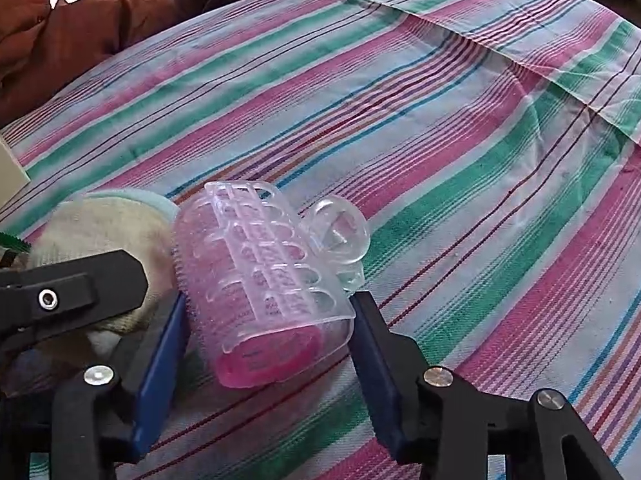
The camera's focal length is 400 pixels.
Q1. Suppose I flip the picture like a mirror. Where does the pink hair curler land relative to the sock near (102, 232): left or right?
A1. left

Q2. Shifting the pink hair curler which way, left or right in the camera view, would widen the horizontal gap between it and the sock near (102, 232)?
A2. right

